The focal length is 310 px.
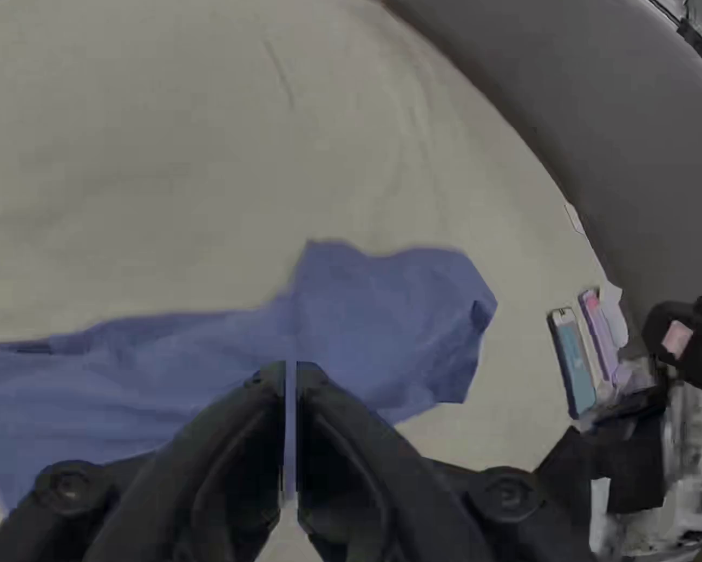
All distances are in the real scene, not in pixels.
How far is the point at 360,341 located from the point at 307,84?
40.5 cm

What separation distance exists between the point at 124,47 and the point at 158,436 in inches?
20.97

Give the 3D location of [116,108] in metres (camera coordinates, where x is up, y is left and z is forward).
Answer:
(0.199, 0.273, 0.248)

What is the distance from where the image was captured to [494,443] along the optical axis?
0.928 ft

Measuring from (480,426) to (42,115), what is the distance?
61.1cm

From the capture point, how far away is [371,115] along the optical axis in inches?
17.03

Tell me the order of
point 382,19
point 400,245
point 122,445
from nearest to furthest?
point 122,445
point 400,245
point 382,19

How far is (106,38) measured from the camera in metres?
0.28

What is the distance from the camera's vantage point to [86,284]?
0.18 m

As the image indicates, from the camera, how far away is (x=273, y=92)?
1.196 feet

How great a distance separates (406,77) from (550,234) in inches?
17.27

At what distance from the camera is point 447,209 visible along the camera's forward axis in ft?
1.32

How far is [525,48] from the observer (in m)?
0.57

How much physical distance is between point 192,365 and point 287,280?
11.0cm

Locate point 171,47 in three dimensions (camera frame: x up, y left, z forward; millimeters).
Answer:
(362, 271, 326)

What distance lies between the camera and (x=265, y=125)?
330 mm

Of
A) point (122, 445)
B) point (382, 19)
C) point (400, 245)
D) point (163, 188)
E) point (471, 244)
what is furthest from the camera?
point (382, 19)

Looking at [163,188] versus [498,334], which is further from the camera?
[498,334]

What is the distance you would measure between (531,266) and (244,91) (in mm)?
496

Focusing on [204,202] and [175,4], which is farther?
[175,4]

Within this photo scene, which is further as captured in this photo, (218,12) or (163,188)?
(218,12)

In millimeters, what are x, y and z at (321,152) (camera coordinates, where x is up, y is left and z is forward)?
(154, 33, 348)

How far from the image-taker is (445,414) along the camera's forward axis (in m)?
0.27
